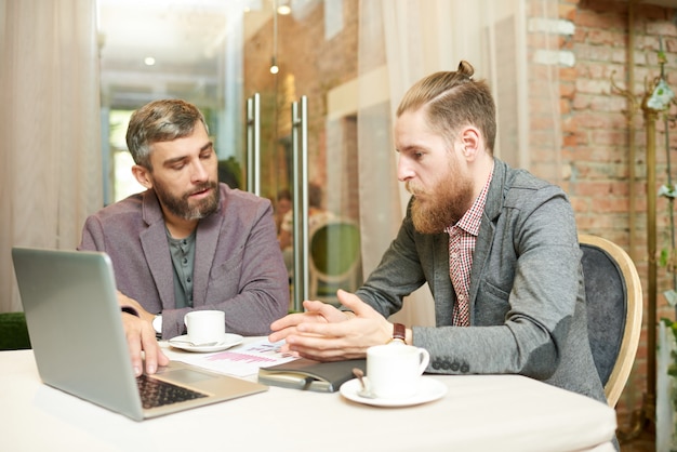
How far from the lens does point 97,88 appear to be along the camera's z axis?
2607 mm

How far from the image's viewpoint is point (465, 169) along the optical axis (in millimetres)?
1579

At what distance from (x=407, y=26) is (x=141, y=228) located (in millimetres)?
1381

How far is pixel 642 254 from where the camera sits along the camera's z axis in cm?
311

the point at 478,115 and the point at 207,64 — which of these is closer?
the point at 478,115

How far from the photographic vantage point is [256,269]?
199 cm

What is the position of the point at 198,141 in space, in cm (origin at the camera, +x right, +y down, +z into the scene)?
(-43, -26, 206)

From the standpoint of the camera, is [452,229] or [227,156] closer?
[452,229]

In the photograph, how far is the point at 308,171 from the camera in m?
3.31

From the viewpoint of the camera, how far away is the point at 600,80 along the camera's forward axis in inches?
119

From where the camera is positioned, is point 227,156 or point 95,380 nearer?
point 95,380

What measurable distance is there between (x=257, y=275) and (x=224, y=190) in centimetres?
38

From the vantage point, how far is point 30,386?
1.12 metres

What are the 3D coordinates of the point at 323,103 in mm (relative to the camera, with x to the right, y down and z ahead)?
(-73, -611, 3342)

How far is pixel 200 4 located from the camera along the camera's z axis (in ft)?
11.6

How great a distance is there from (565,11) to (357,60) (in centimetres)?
93

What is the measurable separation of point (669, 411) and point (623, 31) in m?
1.69

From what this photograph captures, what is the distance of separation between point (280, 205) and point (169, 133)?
1510 millimetres

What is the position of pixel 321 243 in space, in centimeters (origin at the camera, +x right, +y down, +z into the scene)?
(-8, 9, 333)

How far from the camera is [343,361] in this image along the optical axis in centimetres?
115

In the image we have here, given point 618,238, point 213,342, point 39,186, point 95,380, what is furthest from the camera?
point 618,238

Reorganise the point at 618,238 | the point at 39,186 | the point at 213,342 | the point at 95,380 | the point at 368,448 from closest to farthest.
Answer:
the point at 368,448
the point at 95,380
the point at 213,342
the point at 39,186
the point at 618,238

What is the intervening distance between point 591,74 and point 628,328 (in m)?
1.87
